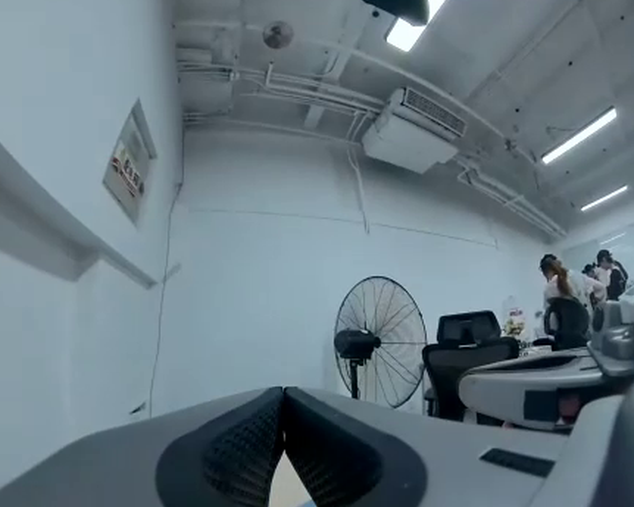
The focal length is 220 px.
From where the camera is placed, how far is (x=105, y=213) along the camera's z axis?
2.180ft

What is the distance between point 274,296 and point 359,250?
98.0 cm

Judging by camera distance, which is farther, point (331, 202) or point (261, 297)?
point (331, 202)

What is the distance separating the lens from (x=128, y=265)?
91.9 centimetres

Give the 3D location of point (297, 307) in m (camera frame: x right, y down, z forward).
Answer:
(-0.152, 0.449, 1.790)

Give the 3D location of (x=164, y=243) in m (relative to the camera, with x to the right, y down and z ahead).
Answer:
(-1.141, -0.103, 1.436)

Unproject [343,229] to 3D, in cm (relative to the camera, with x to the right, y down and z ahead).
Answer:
(26.4, -23.5, 223.2)

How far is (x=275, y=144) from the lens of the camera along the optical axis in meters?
2.260

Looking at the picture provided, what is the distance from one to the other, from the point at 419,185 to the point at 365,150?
1005 millimetres

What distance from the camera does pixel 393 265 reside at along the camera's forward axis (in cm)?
233.8

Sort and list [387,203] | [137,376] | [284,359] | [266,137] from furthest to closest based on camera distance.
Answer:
[387,203] → [266,137] → [284,359] → [137,376]

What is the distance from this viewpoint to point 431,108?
1.992 meters

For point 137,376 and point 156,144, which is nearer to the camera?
point 137,376

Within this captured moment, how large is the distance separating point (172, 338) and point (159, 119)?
5.146 feet

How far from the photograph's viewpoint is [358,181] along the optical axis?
2.538 m

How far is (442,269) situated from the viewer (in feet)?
8.648

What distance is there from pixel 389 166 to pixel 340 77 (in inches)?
48.92

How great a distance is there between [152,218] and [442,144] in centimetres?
290.6

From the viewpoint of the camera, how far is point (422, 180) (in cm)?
306.5

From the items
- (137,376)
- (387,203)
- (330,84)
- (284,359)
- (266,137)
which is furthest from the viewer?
(387,203)

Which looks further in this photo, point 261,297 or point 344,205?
point 344,205

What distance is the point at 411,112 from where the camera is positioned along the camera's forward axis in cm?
200.1

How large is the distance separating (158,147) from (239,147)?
3.192ft
